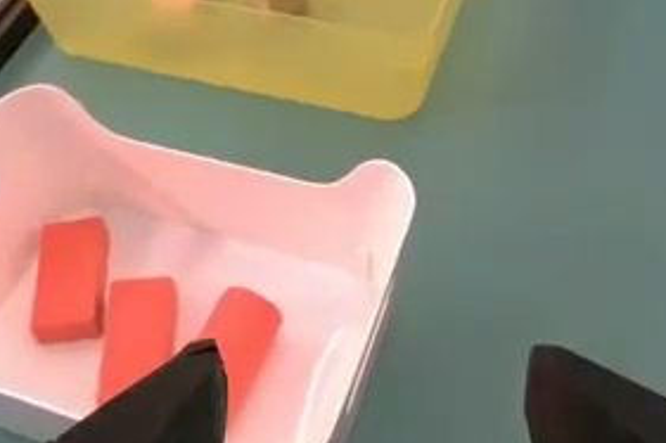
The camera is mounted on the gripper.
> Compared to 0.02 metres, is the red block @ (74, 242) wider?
yes
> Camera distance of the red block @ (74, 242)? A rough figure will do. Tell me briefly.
Approximately 0.37 metres.
